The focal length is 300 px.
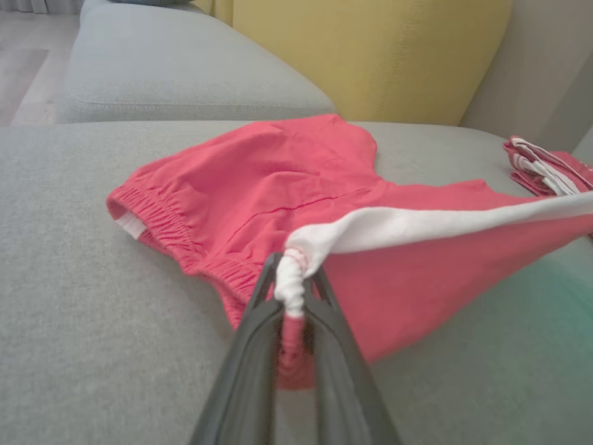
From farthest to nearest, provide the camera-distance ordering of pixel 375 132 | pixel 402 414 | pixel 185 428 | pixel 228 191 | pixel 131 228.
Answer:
pixel 375 132 > pixel 228 191 > pixel 131 228 > pixel 402 414 > pixel 185 428

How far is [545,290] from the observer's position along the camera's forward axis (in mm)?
253

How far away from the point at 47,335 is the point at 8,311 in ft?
0.094

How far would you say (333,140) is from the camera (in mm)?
350

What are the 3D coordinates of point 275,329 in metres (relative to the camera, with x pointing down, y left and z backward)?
(0.027, 0.005, -0.074)

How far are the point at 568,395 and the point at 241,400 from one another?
249 millimetres

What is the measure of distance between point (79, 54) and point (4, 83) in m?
1.079

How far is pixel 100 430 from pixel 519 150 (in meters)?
0.507

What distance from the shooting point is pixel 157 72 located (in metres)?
0.561

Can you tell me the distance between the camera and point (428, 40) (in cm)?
59.8

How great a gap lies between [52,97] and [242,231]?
154.1cm

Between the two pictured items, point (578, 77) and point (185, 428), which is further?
point (578, 77)

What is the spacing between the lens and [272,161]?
0.860 ft

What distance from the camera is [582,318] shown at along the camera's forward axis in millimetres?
241

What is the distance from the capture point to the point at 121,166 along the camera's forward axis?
0.869 ft

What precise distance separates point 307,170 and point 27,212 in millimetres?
219

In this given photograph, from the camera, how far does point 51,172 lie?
24.5 cm

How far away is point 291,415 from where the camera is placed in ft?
0.474

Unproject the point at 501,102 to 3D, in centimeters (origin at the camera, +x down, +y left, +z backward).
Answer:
(-28.7, -48.8, -72.4)

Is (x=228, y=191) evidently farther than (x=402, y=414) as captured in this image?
Yes

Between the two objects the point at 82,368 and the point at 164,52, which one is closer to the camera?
the point at 82,368

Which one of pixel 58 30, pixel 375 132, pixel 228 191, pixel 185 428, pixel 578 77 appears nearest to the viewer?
pixel 185 428

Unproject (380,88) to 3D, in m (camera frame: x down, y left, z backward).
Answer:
(-0.288, -0.179, -0.659)
